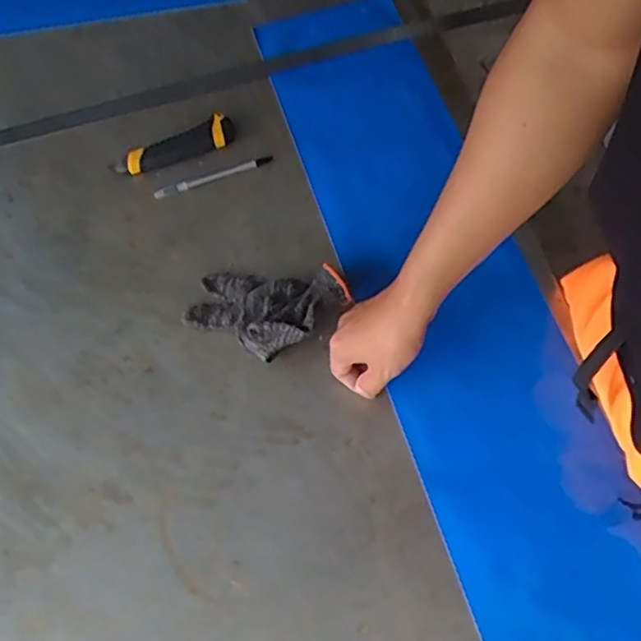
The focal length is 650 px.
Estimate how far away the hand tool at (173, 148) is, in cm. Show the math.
Opposite edges: (117, 172), (232, 121)
Real size parallel to the image plane: about 15.6 cm
Apparent size = sqrt((232 - 117)^2 + (172 - 121)^2) = 126 px
Depth = focal length * real size / apparent size = 650 * 15.6 / 126 = 80.5 cm
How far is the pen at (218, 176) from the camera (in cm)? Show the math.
Opposite edges: (153, 196), (272, 156)
Real size parallel to the image plane: about 15.3 cm
Apparent size = sqrt((272 - 153)^2 + (196 - 156)^2) = 126 px
Depth = focal length * real size / apparent size = 650 * 15.3 / 126 = 78.9 cm
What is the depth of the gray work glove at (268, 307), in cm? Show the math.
Opposite edges: (184, 315), (353, 302)
Real size parallel to the image plane: about 18.2 cm
Apparent size = sqrt((353 - 184)^2 + (315 - 302)^2) = 169 px
Depth = focal length * real size / apparent size = 650 * 18.2 / 169 = 70.0 cm
